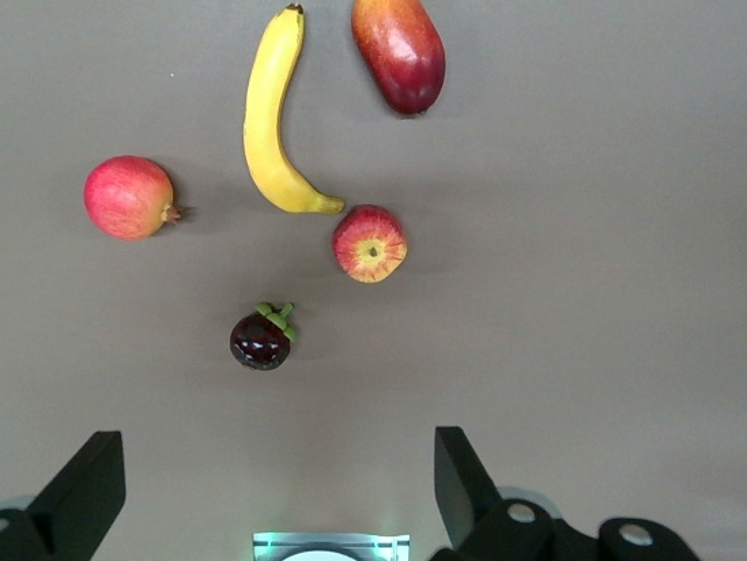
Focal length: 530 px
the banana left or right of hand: left
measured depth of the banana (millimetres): 486
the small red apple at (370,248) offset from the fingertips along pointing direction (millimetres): 313
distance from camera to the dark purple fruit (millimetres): 519
